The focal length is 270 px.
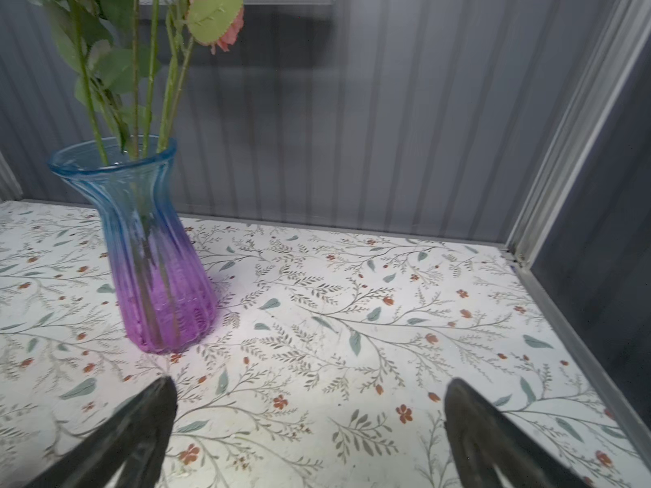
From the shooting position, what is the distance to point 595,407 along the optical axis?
0.30 metres

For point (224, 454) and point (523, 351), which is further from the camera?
point (523, 351)

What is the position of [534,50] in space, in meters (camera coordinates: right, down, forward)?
(0.304, -0.266, 0.412)

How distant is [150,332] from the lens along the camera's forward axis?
0.967 ft

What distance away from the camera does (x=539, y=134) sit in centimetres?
46.9

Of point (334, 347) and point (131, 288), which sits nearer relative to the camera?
point (131, 288)

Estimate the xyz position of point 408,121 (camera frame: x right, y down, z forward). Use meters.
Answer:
(0.143, -0.201, 0.481)

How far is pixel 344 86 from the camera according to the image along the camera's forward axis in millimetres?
463

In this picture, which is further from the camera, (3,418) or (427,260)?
(427,260)

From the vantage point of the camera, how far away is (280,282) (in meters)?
0.43

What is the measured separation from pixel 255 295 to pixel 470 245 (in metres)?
0.41

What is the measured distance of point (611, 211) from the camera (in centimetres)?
39.6

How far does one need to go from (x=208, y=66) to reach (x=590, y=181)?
2.106ft

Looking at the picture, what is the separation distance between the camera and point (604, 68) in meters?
0.40

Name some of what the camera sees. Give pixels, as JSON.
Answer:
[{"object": "blue-to-purple glass vase", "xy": [150, 253]}]

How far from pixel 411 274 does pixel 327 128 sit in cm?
28.6

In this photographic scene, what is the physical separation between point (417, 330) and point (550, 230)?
1.103 feet

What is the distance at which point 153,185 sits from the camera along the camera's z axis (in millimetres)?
237
